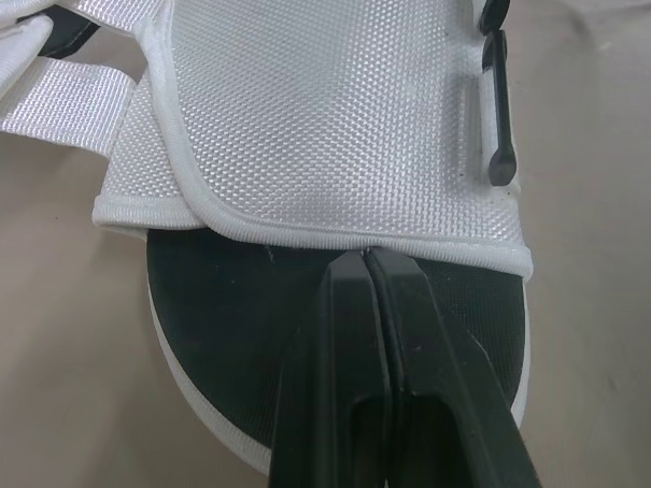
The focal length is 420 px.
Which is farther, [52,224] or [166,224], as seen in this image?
[52,224]

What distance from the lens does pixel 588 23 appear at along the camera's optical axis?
0.206 metres

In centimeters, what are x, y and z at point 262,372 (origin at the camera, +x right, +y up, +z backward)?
(-1.3, -2.7, -8.8)

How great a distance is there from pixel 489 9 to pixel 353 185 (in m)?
0.061

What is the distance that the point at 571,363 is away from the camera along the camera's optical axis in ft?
0.319

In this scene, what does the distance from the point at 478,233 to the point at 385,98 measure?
1.66 inches

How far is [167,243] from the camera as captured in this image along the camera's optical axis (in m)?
0.105

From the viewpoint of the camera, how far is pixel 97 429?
0.329 feet

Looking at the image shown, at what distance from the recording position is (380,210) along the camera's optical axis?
96 mm

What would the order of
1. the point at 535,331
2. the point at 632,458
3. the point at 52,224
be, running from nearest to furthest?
the point at 632,458 < the point at 535,331 < the point at 52,224

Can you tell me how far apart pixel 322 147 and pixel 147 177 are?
1.79 inches

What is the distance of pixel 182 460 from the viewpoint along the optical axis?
0.092 meters

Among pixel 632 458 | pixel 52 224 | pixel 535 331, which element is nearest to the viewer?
pixel 632 458

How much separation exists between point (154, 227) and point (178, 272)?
0.53 inches

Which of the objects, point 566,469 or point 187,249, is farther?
point 187,249

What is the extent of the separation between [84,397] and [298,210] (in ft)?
0.239

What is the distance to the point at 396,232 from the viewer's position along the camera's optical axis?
9.4cm

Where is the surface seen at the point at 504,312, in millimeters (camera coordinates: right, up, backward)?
(40, -15, -93)

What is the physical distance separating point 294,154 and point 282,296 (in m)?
0.035

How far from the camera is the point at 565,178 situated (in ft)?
0.448

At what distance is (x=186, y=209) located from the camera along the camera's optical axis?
0.104 metres

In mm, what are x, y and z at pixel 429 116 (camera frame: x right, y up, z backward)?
(26, 32, -107)
